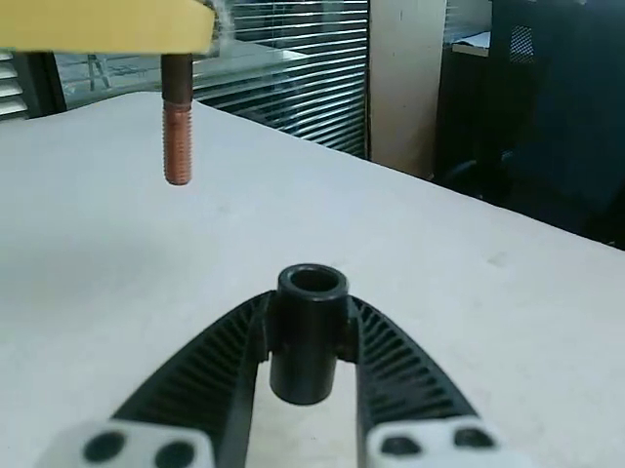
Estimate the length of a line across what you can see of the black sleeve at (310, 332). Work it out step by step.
True span: about 4.2 cm
Edge pixels: (307, 265), (315, 403)
Span in pixels = sqrt((315 - 307)^2 + (403 - 265)^2) = 138 px
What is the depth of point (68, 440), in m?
0.072
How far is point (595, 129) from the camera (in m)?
0.593
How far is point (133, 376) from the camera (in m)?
0.250
